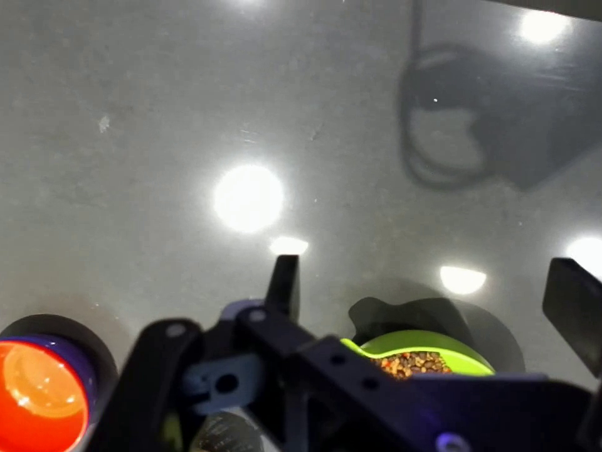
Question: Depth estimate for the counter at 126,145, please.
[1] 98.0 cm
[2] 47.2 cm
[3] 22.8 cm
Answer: 2

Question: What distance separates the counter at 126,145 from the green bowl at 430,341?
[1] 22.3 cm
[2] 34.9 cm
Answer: 2

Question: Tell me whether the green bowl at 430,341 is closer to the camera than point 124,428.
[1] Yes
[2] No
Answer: 2

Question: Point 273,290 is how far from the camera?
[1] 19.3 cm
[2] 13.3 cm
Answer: 2

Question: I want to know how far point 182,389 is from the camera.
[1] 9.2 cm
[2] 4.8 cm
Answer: 1

